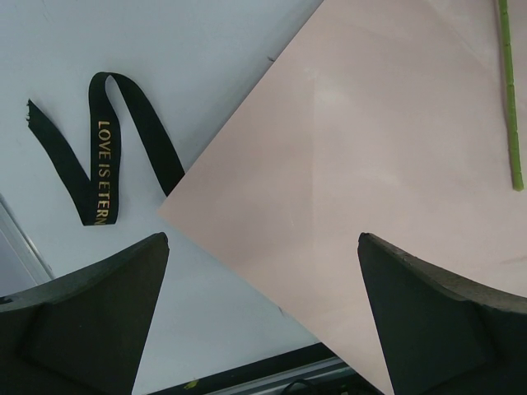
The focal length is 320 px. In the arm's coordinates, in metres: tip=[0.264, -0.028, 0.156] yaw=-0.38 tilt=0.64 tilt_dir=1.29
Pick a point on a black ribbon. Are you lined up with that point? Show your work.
Black ribbon: pixel (94, 193)
Where the gripper would land if it went straight down: (276, 183)
Offset right in the image ≈ -0.160 m
Offset up in the image ≈ -0.009 m
Image right, in the arm's axes = (cos(yaw), sin(yaw)) = (cos(-0.38), sin(-0.38)) = (0.929, -0.371)
Image up, in the arm's axes = (-sin(yaw), cos(yaw)) = (0.371, 0.929)
Move = offset right * image right + offset up * image up = -0.160 * (0.929, -0.371) + (-0.009) * (0.371, 0.929) = (-0.152, 0.051) m
Goal = tip + move = (0.264, -0.028) + (-0.152, 0.051) = (0.112, 0.023) m
Length of the move = sqrt((-0.152)^2 + 0.051^2) = 0.160 m
Lined up (within 0.02 m)? 0.160 >= 0.02, so no
